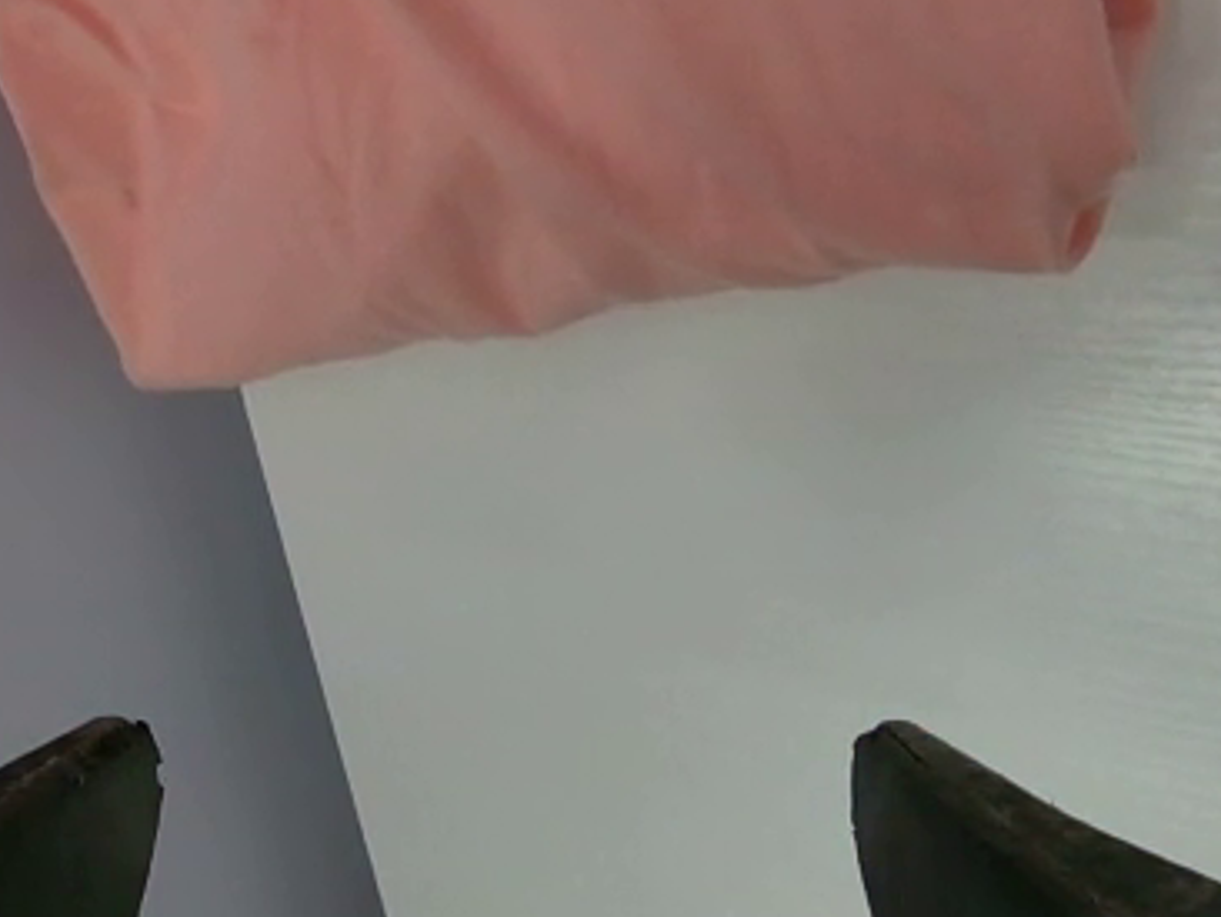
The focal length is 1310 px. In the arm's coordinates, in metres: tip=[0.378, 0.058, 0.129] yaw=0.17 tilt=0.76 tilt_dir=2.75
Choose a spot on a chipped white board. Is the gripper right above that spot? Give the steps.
Chipped white board: at (1215, 525)
Going straight down, the gripper lands at: (917, 436)
Error right in the image ≈ 0.049 m
Error up in the image ≈ -0.002 m
Image right, in the arm's axes = (cos(yaw), sin(yaw)) = (cos(0.17), sin(0.17)) = (0.986, 0.169)
Image up, in the arm's axes = (-sin(yaw), cos(yaw)) = (-0.169, 0.986)
Move = error right × image right + error up × image up = 0.049 × (0.986, 0.169) + (-0.002) × (-0.169, 0.986) = (0.049, 0.006) m
Target = tip + move = (0.378, 0.058) + (0.049, 0.006) = (0.427, 0.064) m
Distance to move = √(0.049² + 0.006²) = 0.049 m
Lined up (within 0.02 m)? 0.049 ≥ 0.02, so no
